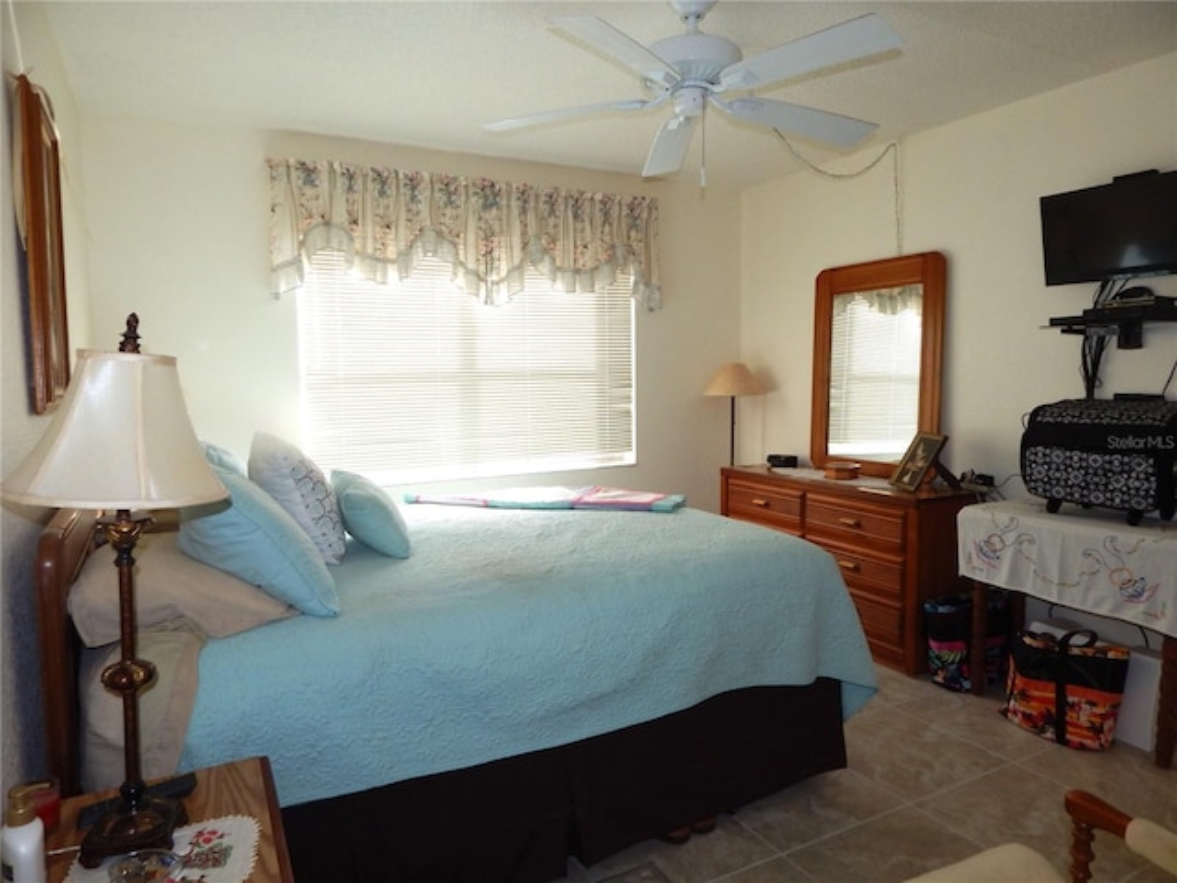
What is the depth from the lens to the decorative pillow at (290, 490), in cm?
217.6
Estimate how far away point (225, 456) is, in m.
2.180
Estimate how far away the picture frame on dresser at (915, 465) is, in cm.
340.8
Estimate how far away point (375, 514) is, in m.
2.322
